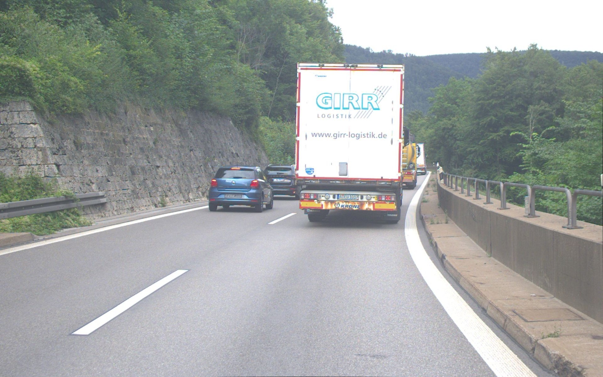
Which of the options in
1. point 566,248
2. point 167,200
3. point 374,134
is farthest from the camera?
point 167,200

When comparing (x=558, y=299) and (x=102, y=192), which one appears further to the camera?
(x=102, y=192)

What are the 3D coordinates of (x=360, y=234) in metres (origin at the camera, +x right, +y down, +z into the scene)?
(1.39, 1.11, 24.44)

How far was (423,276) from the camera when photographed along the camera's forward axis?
50.4 ft

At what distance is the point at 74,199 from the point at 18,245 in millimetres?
6069

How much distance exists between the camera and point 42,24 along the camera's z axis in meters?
31.4

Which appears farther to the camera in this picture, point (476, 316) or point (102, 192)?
point (102, 192)

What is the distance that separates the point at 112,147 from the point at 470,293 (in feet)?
65.1

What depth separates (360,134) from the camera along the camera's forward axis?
24.9 meters

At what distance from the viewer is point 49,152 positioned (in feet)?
86.3

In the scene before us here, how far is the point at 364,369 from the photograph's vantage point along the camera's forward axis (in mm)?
8386

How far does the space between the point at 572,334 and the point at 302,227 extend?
1782 centimetres

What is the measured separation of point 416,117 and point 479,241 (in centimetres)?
533

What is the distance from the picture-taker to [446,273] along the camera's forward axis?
15.9 m

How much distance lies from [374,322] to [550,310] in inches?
68.2

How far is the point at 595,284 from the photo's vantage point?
970 centimetres

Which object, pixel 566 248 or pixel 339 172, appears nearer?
pixel 566 248

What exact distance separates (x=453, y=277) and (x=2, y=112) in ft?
47.9

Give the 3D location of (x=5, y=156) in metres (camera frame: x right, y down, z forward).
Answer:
(-7.07, -0.66, 25.90)

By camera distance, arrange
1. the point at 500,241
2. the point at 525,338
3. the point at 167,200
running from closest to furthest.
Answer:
the point at 525,338 < the point at 500,241 < the point at 167,200

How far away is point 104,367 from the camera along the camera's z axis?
27.3 ft

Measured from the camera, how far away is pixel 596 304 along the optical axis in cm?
969

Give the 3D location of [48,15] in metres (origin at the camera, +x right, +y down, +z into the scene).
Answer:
(-7.76, -5.21, 33.32)
